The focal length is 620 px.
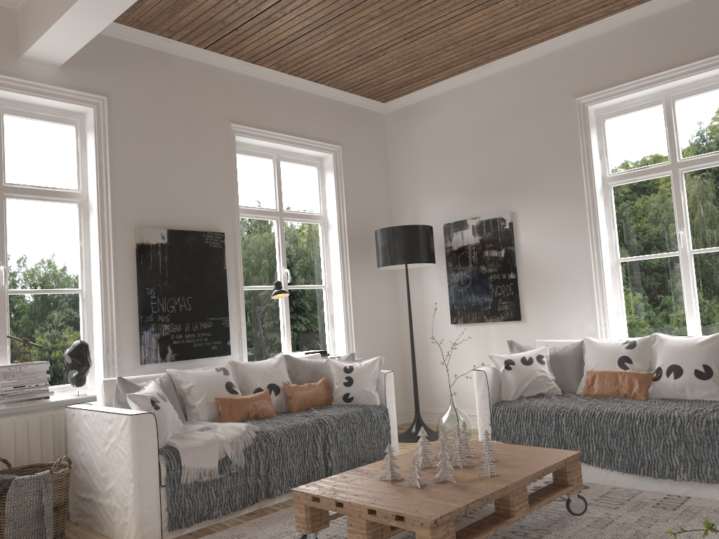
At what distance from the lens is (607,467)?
135 inches

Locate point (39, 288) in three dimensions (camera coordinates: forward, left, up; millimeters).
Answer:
(3894, 2000, -121)

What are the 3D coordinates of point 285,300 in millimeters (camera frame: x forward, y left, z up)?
(5253, 625, -264)

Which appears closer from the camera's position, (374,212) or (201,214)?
(201,214)

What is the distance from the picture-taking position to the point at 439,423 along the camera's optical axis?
4794 millimetres

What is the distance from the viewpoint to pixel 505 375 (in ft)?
13.4

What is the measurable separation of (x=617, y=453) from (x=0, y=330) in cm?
360

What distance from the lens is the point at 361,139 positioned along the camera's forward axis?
5.89 m

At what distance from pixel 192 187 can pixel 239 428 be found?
1.90 m

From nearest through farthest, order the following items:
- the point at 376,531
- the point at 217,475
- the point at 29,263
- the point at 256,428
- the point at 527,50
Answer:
the point at 376,531 → the point at 217,475 → the point at 256,428 → the point at 29,263 → the point at 527,50

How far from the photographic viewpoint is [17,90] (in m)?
3.75

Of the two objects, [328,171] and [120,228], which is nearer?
[120,228]

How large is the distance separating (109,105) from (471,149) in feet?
9.71

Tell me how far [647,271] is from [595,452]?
5.72 ft

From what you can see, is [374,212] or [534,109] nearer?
[534,109]

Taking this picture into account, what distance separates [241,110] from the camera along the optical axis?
491cm

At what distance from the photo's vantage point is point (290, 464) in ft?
11.8

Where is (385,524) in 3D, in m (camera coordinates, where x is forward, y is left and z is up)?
(2.47, -0.10, -1.01)

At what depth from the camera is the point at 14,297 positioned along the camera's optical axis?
3786mm

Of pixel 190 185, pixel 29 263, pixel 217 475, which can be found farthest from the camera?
pixel 190 185

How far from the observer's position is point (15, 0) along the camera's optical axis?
371cm

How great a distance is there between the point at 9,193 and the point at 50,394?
4.09 ft

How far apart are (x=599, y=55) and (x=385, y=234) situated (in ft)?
6.94
